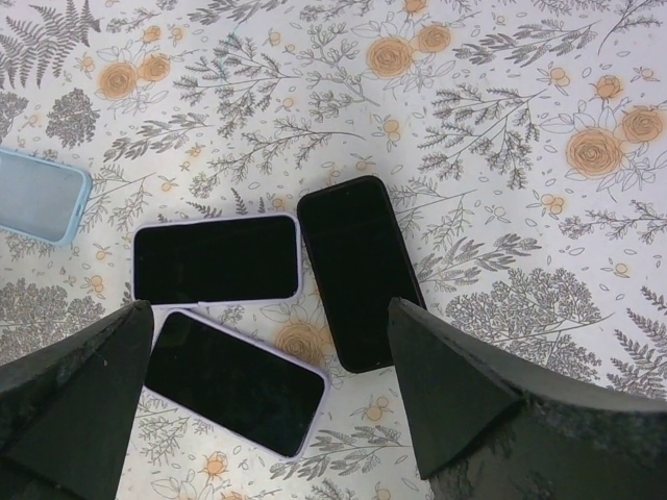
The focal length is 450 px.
- Which way, and how far, should the hand shift sideways to be centered on the black phone seen at (363,270)?
A) right by 7.4 cm B) left by 7.4 cm
- A
- Gripper needs to go left or right to reach the phone case seen at (17,192)?
A) left B) right
- A
